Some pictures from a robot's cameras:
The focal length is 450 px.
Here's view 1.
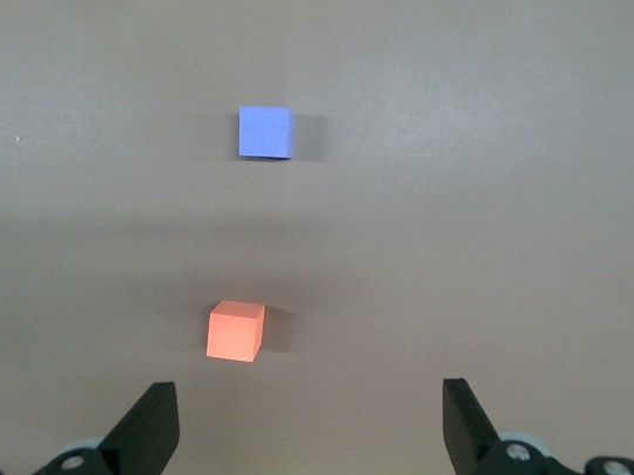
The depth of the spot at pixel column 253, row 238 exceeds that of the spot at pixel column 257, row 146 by 8 centimetres.
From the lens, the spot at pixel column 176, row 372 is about 68 centimetres away.
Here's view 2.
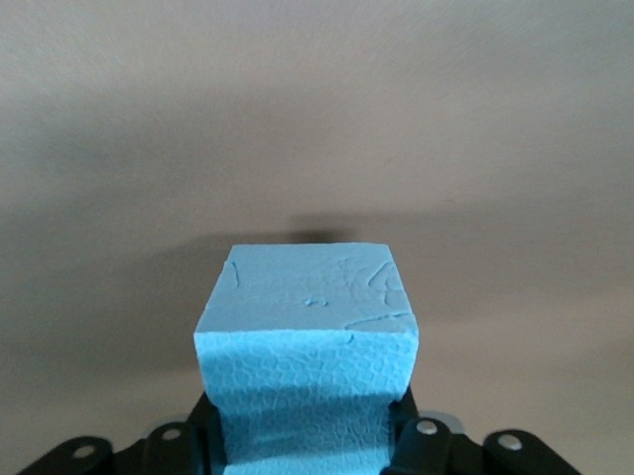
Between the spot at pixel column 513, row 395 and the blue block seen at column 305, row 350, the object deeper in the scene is the spot at pixel column 513, row 395.
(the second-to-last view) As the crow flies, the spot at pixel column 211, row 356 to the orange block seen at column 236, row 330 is 5 centimetres.
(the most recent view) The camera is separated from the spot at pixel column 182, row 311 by 22 centimetres.
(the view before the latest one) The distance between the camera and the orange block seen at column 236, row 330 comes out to 59 centimetres.
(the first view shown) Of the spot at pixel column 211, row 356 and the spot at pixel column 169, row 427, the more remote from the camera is the spot at pixel column 211, row 356.
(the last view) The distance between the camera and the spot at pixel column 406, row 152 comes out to 19 centimetres.
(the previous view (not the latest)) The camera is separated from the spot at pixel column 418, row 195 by 61 centimetres.
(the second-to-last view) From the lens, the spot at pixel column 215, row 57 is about 59 centimetres away.
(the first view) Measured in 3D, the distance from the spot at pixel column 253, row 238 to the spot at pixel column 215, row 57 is 25 centimetres.
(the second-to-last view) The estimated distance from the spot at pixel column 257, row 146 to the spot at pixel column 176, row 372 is 36 centimetres.
